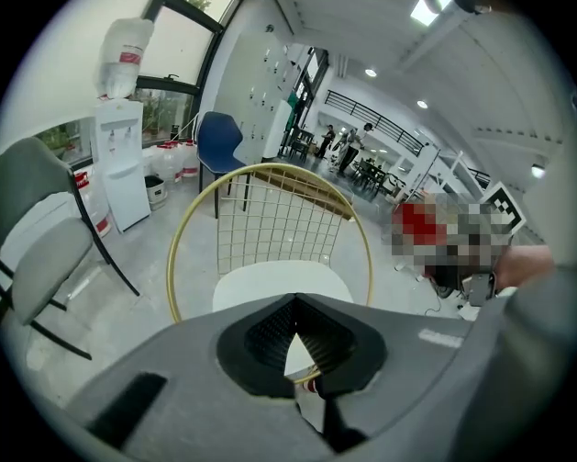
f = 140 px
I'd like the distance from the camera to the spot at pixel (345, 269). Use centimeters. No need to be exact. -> About 122 cm.
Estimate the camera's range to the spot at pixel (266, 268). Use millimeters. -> About 404 mm.
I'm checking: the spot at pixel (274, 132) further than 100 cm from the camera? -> Yes.
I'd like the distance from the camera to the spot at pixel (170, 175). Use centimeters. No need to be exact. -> About 97 cm.
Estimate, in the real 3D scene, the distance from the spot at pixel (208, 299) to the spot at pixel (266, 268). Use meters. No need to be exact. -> About 0.51 m.
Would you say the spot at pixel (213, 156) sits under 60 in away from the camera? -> Yes.
